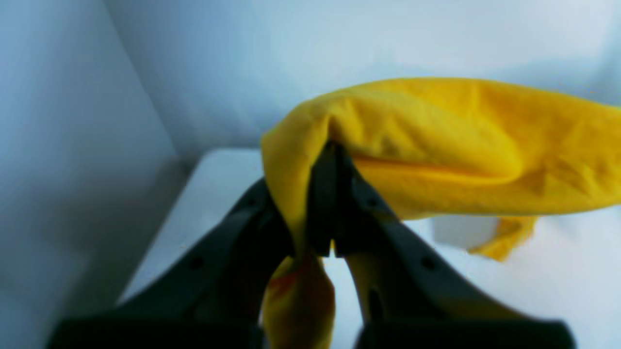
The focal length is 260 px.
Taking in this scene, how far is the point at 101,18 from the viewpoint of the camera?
0.49 m

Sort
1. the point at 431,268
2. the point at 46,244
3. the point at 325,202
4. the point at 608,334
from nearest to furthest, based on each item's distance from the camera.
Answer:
1. the point at 431,268
2. the point at 325,202
3. the point at 608,334
4. the point at 46,244

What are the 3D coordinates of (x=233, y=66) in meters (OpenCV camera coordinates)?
(-0.169, -0.228, 0.542)

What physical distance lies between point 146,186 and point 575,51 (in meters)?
0.92

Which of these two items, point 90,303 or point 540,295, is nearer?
point 540,295

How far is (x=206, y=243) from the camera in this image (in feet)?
0.23

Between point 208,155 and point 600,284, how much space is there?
0.76 m

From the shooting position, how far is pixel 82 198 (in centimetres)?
51.1

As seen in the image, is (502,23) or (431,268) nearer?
(431,268)

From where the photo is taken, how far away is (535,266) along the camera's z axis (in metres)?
0.40

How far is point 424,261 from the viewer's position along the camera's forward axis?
0.06 meters

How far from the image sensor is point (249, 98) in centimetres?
58.9

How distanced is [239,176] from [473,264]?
18.57 inches

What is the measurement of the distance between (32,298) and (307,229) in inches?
24.67

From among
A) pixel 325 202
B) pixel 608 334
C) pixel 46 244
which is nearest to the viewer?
pixel 325 202

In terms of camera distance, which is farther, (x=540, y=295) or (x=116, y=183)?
(x=116, y=183)

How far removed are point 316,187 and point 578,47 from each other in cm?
61.1

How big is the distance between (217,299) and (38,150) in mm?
579

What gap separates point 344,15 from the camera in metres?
0.45

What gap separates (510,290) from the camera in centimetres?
38.2

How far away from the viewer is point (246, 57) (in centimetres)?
52.5

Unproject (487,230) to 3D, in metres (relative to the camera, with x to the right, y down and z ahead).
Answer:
(0.293, 0.092, 0.449)

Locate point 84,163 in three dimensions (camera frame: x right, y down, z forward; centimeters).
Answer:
(-44.8, -2.8, 50.5)
